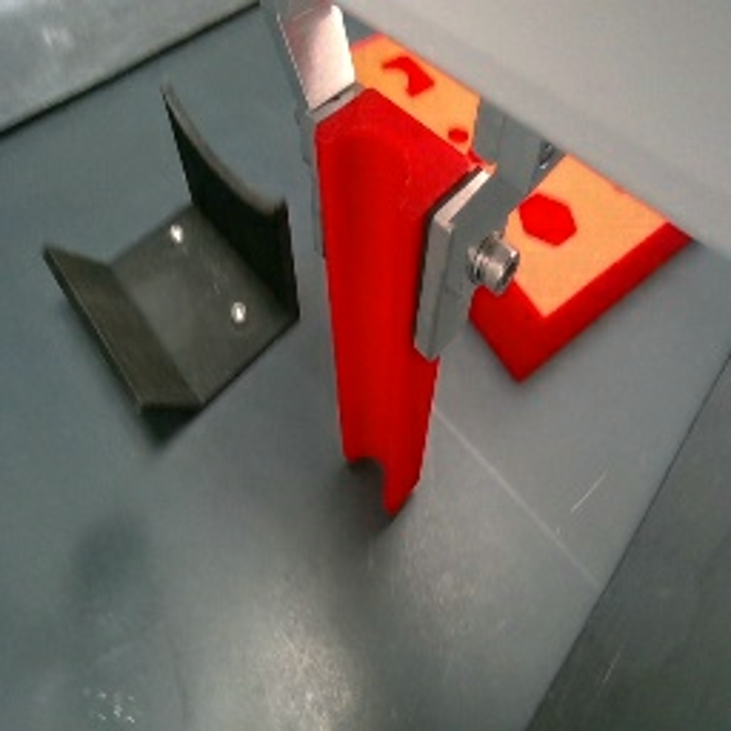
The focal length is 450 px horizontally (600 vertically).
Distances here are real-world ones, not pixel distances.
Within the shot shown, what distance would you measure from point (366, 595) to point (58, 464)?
183 mm

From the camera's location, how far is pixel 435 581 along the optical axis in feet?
0.743

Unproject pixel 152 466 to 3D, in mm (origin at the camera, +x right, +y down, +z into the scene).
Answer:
(-116, 42, 252)

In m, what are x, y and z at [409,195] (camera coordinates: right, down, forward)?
(0.014, -0.034, 0.118)

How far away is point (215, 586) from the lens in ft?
0.736

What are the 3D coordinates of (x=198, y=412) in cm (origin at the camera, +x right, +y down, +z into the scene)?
(-9.5, 2.0, 26.7)

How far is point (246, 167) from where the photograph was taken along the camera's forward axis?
1.200 ft

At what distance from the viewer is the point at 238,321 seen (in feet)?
0.928

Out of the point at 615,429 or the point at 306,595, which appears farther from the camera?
the point at 615,429

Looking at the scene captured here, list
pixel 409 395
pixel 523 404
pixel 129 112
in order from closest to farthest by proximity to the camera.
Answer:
pixel 409 395 < pixel 523 404 < pixel 129 112

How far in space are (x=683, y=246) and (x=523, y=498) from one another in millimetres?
208

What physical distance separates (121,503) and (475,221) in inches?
8.73

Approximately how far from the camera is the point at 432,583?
8.88 inches

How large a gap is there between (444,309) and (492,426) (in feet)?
0.491

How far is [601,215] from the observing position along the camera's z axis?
270 mm

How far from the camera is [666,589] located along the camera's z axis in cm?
20.0

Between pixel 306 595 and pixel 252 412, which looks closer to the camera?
pixel 306 595

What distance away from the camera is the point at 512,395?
27.4 cm

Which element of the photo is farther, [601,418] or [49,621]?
[601,418]

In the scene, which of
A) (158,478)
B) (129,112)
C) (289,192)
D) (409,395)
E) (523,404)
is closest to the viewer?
(409,395)

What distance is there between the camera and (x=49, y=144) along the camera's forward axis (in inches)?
14.89

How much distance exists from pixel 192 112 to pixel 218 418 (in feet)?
0.800

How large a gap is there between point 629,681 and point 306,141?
0.662ft
